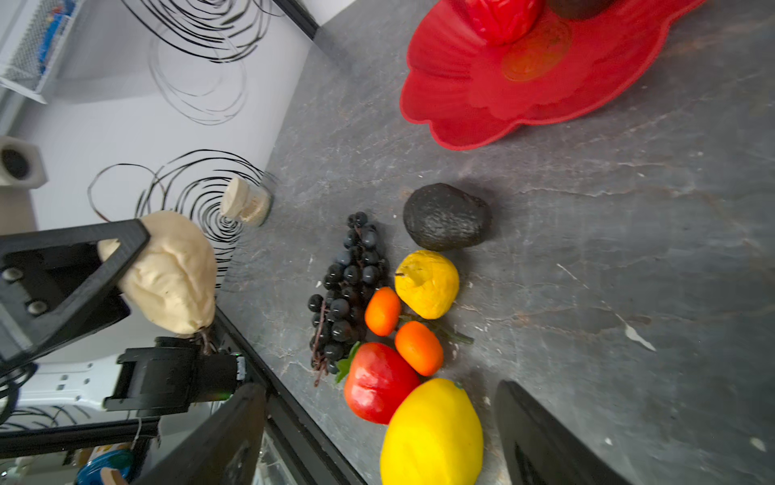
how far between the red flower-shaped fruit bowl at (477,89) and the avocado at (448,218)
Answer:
About 168 millimeters
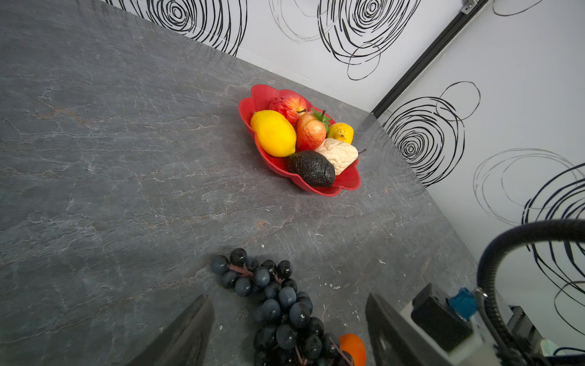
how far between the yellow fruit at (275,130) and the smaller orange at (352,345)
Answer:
About 281 millimeters
